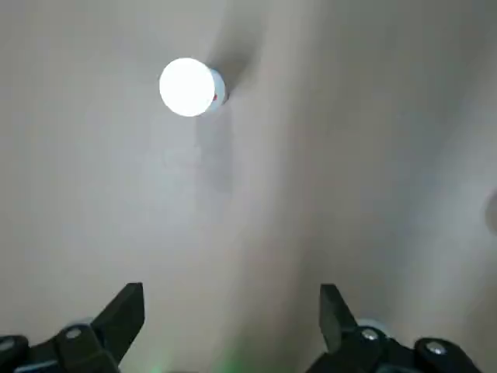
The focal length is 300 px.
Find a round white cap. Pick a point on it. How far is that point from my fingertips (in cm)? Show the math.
Where the fingertips would meet: at (233, 288), depth ≈ 15.6 cm
Round white cap: at (187, 88), depth ≈ 31.9 cm
Ahead = object depth − fingertip depth = 31.9 − 15.6 = 16.3 cm
Right of the fingertips ≈ -5.8 cm
Down from the fingertips ≈ -15.9 cm
Total distance = √(ahead² + right² + down²) = √(16.3² + (-5.8)² + (-15.9)²) = 23.5 cm
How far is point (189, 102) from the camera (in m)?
0.323
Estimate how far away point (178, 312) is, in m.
0.616
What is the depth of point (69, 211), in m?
0.553
